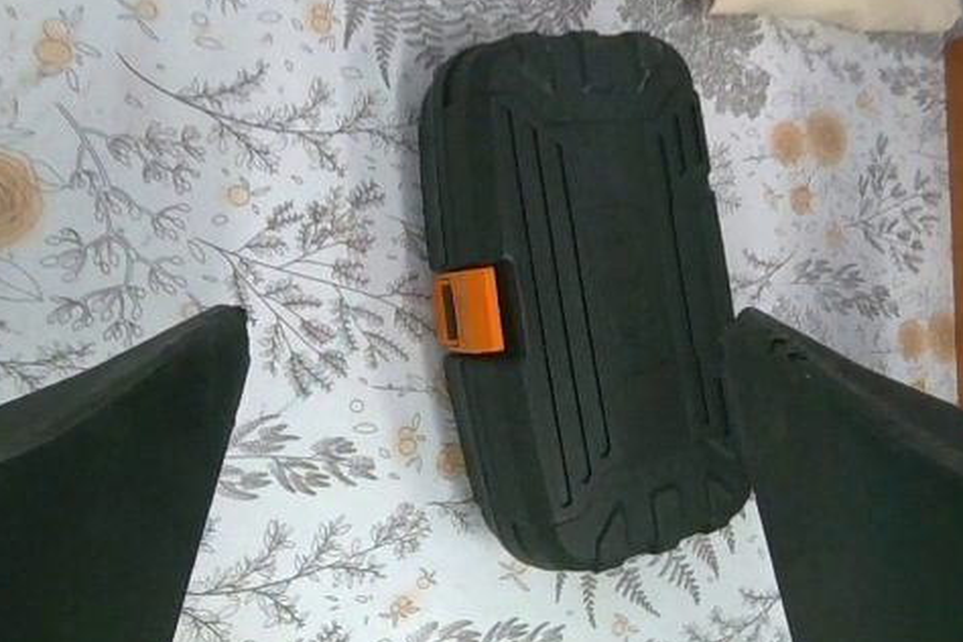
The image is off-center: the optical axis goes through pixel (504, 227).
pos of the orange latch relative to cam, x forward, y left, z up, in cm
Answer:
(34.5, 1.5, -4.0)
